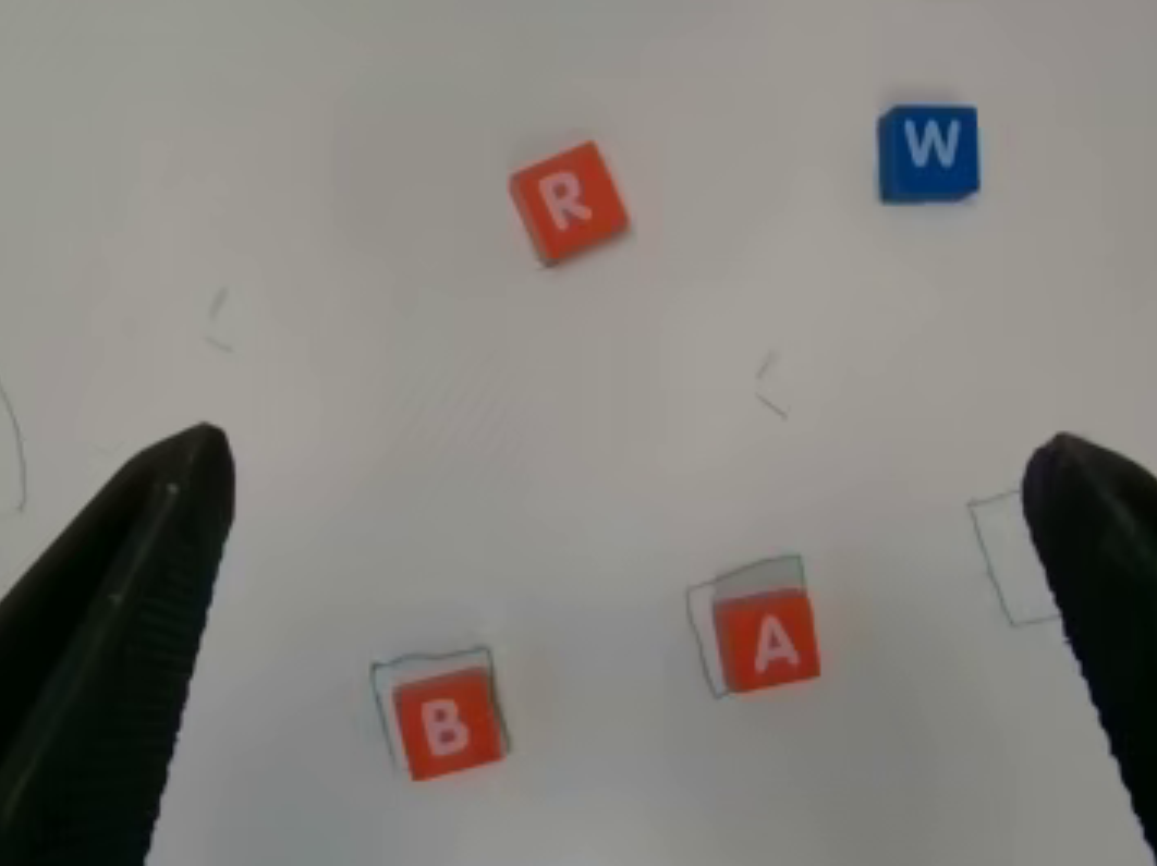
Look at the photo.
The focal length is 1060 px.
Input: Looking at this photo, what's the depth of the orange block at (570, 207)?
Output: 34.1 centimeters
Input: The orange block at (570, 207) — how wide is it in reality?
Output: 3.1 centimeters
